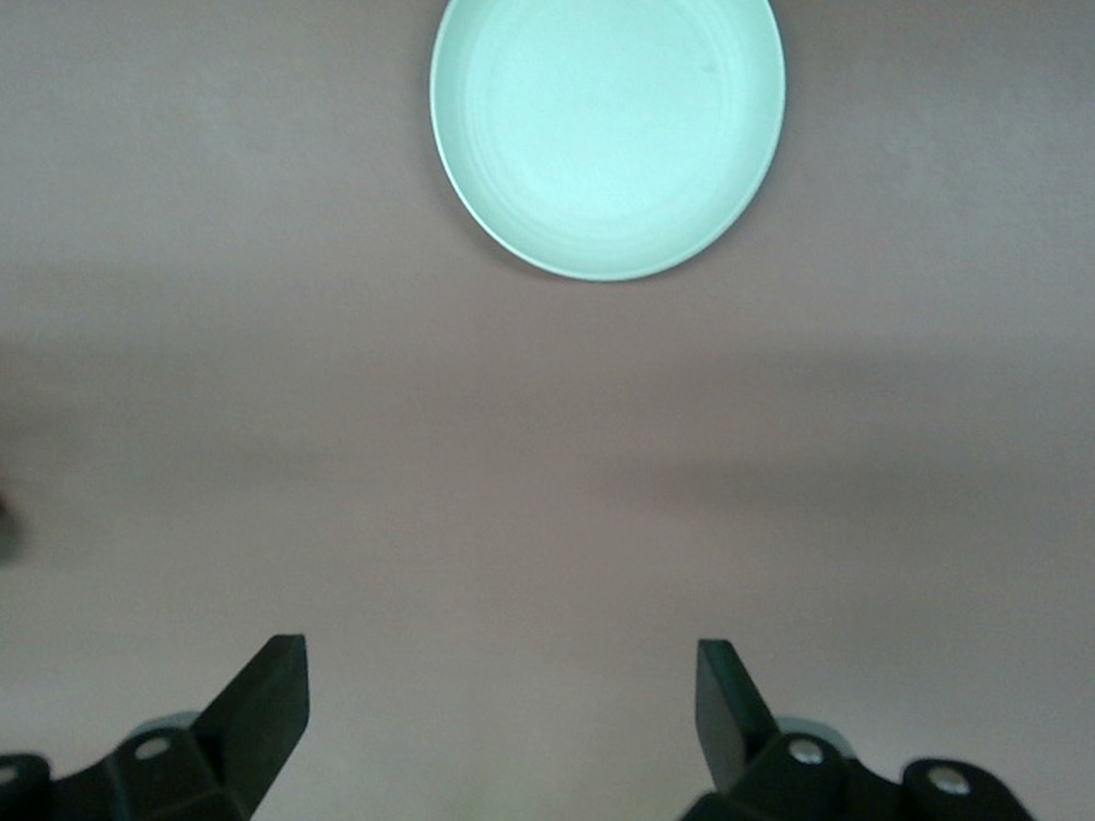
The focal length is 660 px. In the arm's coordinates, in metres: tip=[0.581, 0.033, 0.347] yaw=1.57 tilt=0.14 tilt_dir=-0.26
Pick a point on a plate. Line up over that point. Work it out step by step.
Plate: at (606, 129)
Spot straight below the gripper: (549, 377)
Gap right in the image ≈ 0.041 m
Gap up in the image ≈ 0.171 m
Image right, in the arm's axes = (cos(yaw), sin(yaw)) = (cos(1.57), sin(1.57)) = (0.001, 1.000)
Image up, in the arm's axes = (-sin(yaw), cos(yaw)) = (-1.000, 0.001)
Move = gap right * image right + gap up * image up = 0.041 * (0.001, 1.000) + 0.171 * (-1.000, 0.001) = (-0.171, 0.041) m
Target = tip + move = (0.581, 0.033) + (-0.171, 0.041) = (0.410, 0.074) m
Distance to move = sqrt((-0.171)^2 + 0.041^2) = 0.176 m
Lined up already (within 0.02 m)? 0.176 >= 0.02, so no
